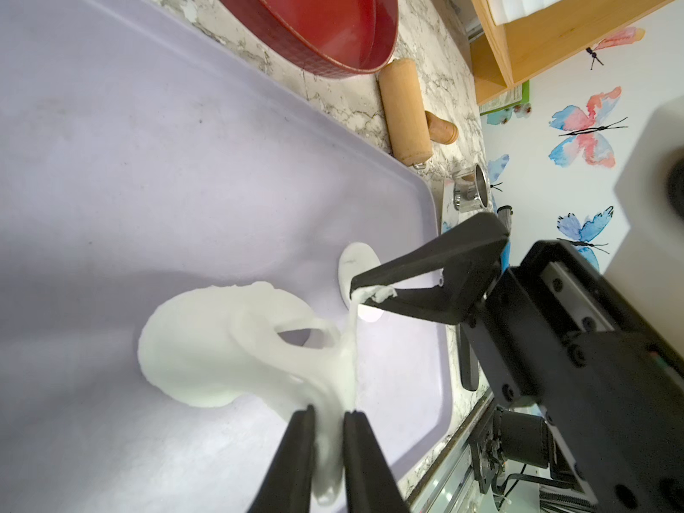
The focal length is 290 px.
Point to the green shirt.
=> I can't answer that: there isn't a green shirt in the photo.
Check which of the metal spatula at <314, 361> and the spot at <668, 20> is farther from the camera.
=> No metal spatula in view, so I can't say.
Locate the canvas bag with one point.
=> I'd need a view that shows the canvas bag, and this one doesn't.
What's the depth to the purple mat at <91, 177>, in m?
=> In this image, the depth of the purple mat at <91, 177> is roughly 0.112 m.
